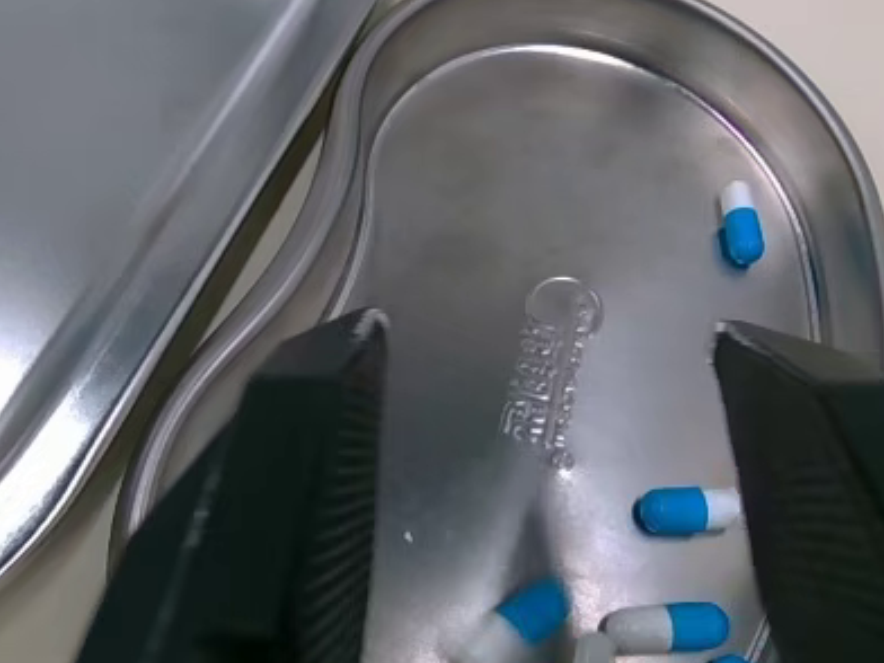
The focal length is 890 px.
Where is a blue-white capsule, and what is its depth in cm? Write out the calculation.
Pixel: (691, 625)
Opposite edges: (605, 632), (727, 624)
Span in the image = sqrt((727 - 605)^2 + (632 - 624)^2) = 122 px
Physical span ≈ 2.1 cm
Depth = focal length * physical span / span in the image = 890 * 2.1 / 122 = 15.3 cm
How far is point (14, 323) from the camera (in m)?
0.165
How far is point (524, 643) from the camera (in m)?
0.153
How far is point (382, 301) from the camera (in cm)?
18.2
